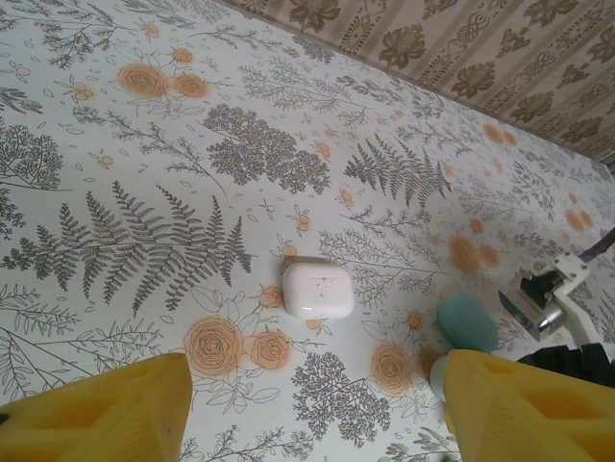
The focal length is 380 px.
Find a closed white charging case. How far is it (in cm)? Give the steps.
Position in the image: (316, 290)
Edge pixels: (282, 291), (353, 291)
Span in pixels = 353 - 282 = 71 px
True span ≈ 5.7 cm
Depth = focal length × true span / span in pixels = 380 × 5.7 / 71 = 30.5 cm
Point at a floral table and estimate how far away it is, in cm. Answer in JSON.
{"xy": [145, 242], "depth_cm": 26.6}
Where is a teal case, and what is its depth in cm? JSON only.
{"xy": [468, 322], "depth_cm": 33.7}
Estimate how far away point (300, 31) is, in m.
0.503
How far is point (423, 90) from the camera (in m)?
0.542
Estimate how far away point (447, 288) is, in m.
0.381
